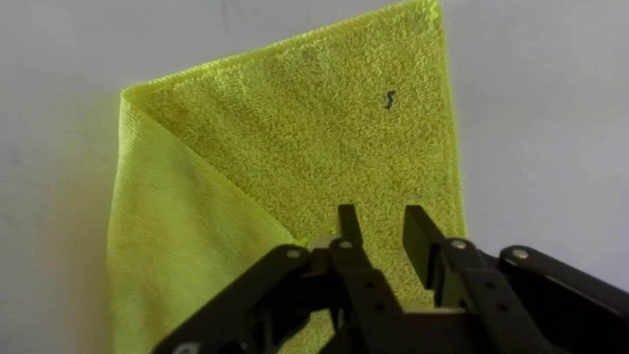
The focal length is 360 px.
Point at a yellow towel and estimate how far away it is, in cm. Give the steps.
Pixel: (298, 128)
Opposite edges: (113, 205), (456, 147)
Size in pixels = sqrt((456 - 113)**2 + (205 - 147)**2) = 348 px
Physical size ~ 19.6 cm
Depth = focal length * physical size / size in pixels = 360 * 19.6 / 348 = 20.3 cm
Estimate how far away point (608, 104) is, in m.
0.20
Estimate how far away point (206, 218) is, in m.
0.22
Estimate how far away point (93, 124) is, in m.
0.21
